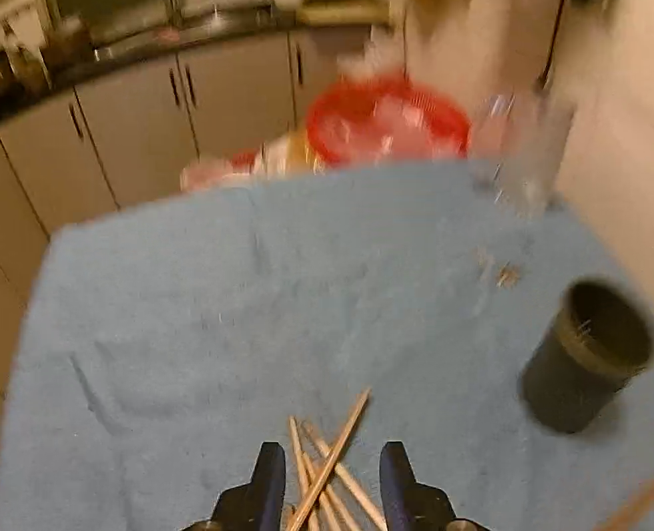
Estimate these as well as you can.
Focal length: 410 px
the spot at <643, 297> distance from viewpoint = 15.0 inches
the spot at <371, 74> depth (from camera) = 45.2 inches
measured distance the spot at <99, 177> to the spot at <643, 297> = 64.2 inches
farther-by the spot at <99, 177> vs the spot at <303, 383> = 41.8 inches
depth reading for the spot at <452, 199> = 19.7 inches
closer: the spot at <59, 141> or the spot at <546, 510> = The spot at <546, 510>
